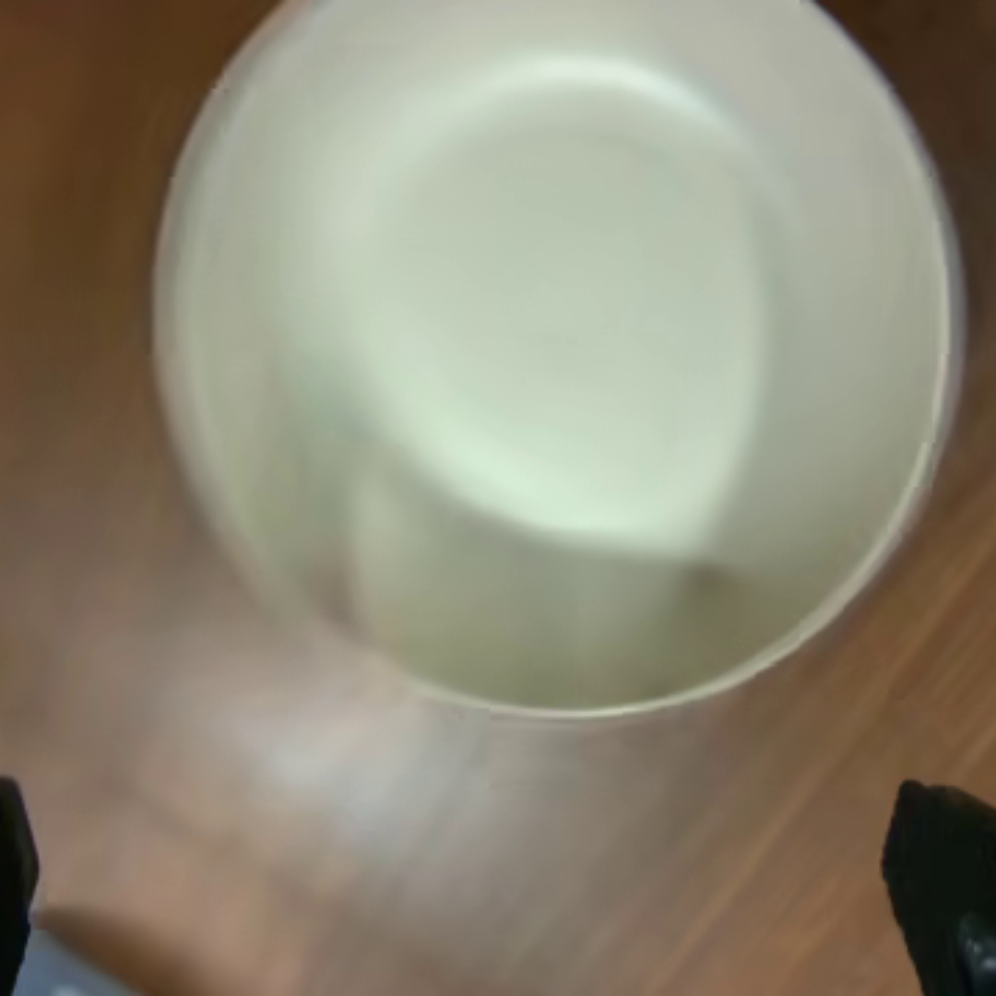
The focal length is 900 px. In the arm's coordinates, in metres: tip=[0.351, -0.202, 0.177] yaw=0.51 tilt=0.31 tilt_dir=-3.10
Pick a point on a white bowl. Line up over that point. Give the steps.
White bowl: at (560, 258)
Spot straight below the gripper: (657, 441)
Offset right in the image ≈ -0.030 m
Offset up in the image ≈ 0.051 m
Image right, in the arm's axes = (cos(yaw), sin(yaw)) = (cos(0.51), sin(0.51)) = (0.873, 0.488)
Image up, in the arm's axes = (-sin(yaw), cos(yaw)) = (-0.488, 0.873)
Move = offset right * image right + offset up * image up = -0.030 * (0.873, 0.488) + 0.051 * (-0.488, 0.873) = (-0.051, 0.030) m
New position = tip + move = (0.351, -0.202) + (-0.051, 0.030) = (0.300, -0.172) m
Length of the move = sqrt((-0.051)^2 + 0.030^2) = 0.059 m
Lined up before moving (within 0.02 m)? 0.059 >= 0.02, so no
